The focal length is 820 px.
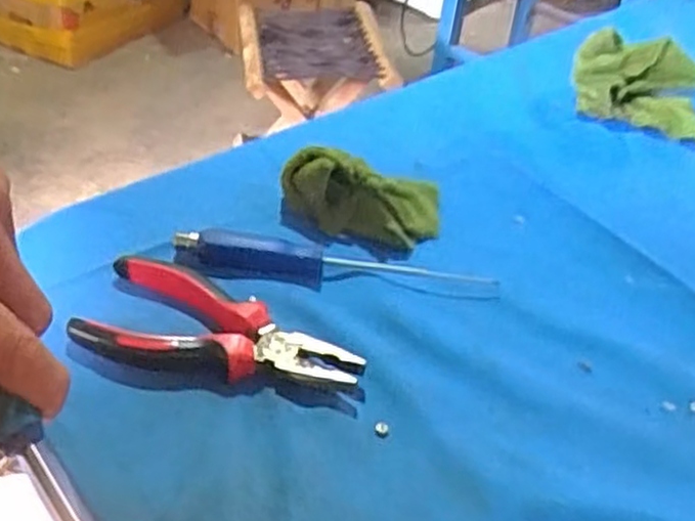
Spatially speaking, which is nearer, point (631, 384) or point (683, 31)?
point (631, 384)

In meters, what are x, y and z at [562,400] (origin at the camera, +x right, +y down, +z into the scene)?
(0.109, 0.074, 0.445)

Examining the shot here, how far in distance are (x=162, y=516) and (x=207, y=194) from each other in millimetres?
262

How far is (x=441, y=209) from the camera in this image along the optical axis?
1.869 feet

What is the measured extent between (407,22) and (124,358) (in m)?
2.16

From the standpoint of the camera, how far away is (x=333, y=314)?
0.48 metres

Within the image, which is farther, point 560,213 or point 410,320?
point 560,213

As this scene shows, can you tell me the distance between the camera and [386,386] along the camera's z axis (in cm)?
43.9

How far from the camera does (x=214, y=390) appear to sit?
16.58 inches

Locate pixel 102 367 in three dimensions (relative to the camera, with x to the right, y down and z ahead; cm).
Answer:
(-13.3, 5.8, 42.6)

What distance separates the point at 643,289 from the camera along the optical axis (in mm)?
525

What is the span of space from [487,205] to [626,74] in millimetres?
194

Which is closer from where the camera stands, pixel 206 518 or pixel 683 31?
pixel 206 518

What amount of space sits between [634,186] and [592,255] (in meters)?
0.11

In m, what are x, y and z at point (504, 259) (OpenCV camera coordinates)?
(0.094, 0.001, 0.533)

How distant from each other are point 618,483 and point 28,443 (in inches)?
10.88

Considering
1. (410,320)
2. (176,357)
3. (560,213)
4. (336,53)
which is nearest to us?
(176,357)

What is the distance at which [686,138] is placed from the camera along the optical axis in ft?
2.22

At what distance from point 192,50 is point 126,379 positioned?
1.89 meters

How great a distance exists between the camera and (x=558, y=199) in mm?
596

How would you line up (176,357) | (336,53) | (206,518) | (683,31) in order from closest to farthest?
(206,518), (176,357), (683,31), (336,53)

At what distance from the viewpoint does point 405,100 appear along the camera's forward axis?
2.287ft

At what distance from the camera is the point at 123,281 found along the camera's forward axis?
0.48 meters
